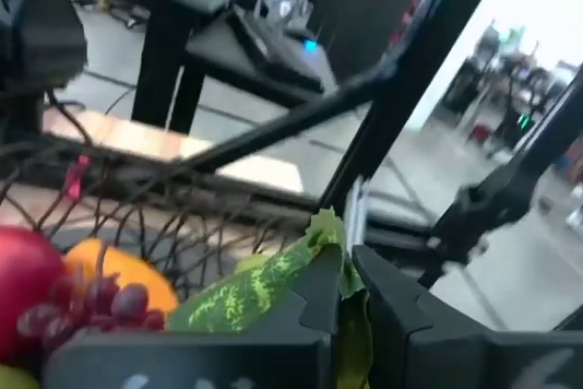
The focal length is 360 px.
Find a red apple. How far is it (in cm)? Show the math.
Position in the image: (13, 266)
Edge pixels: (14, 226), (14, 358)
Span in the image = 358 − 226 = 132 px
Real span ≈ 7.5 cm
Distance = focal length × real span / span in the image = 360 × 7.5 / 132 = 20.5 cm
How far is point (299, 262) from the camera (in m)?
0.095
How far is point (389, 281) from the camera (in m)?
0.078
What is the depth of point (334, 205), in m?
0.457
